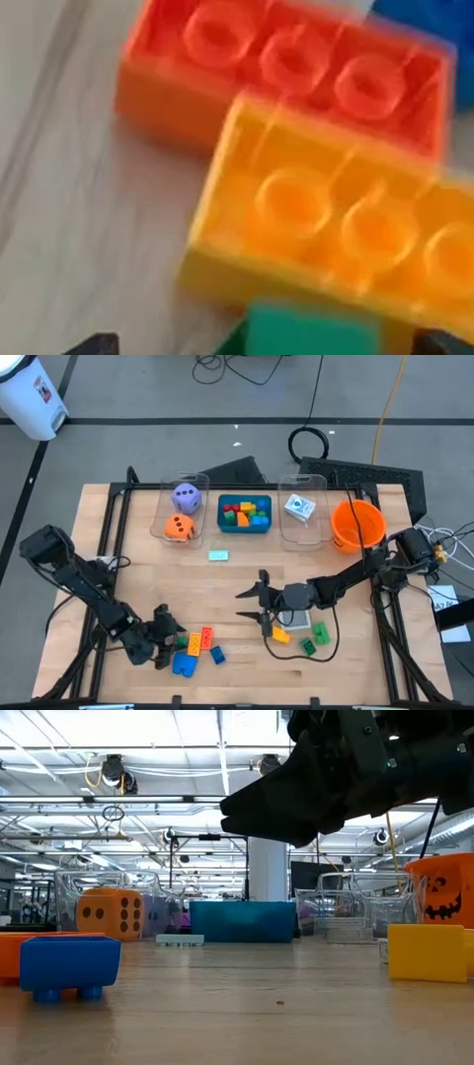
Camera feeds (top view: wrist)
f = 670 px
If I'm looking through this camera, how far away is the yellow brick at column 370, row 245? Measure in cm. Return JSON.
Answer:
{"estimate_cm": 11.5}
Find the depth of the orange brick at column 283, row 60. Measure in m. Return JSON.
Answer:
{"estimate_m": 0.136}
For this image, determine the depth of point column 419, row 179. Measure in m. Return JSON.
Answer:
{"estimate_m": 0.123}
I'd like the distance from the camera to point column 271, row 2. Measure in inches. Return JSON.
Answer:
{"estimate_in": 5.4}
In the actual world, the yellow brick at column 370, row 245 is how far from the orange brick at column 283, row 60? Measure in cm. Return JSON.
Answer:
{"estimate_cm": 4.3}
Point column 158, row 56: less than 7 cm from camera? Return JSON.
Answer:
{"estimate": false}
